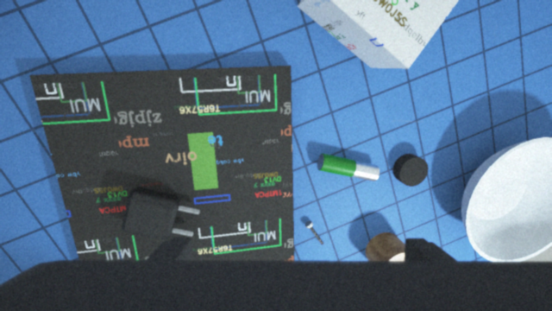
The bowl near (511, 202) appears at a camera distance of 11.4 inches.
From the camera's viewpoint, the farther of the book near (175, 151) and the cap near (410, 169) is the cap.
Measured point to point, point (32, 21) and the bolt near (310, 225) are 9.6 inches apart.
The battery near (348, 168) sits 9.3 inches from the camera.
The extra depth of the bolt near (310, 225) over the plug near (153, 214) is 1.9 inches.
